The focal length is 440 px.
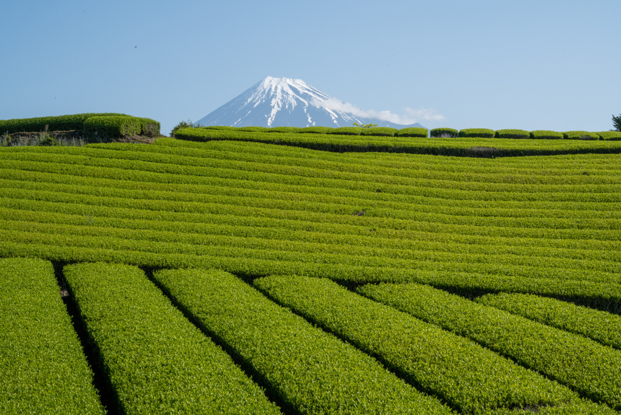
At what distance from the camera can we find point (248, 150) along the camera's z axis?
2866cm

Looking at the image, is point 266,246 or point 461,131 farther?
point 461,131

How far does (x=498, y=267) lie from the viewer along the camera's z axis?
49.7 ft

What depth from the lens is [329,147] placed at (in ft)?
100

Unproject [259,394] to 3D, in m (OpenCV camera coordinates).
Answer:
(-1.02, 3.71, 8.67)

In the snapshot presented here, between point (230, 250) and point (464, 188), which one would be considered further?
point (464, 188)

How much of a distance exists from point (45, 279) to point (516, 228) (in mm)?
18500

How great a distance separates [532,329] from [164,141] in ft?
84.8

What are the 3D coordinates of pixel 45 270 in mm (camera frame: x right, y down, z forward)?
(-8531, 2033, 14023)

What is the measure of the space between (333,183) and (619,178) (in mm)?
16337

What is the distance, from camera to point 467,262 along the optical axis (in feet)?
51.8

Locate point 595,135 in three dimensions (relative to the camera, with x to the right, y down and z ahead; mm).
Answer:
(22990, -5815, 35062)

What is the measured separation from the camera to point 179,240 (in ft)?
55.3

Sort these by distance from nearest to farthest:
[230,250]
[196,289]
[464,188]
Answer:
[196,289] → [230,250] → [464,188]

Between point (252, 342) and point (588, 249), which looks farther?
point (588, 249)

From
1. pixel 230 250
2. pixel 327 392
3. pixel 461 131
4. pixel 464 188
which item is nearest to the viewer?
pixel 327 392

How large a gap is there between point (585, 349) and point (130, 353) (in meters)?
10.6

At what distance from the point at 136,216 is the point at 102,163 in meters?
7.55

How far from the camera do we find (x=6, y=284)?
12.8 m

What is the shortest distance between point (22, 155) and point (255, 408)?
76.8 feet

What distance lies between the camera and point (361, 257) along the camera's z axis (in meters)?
15.8

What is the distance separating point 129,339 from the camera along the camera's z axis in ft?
33.7

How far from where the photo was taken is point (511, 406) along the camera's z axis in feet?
27.6
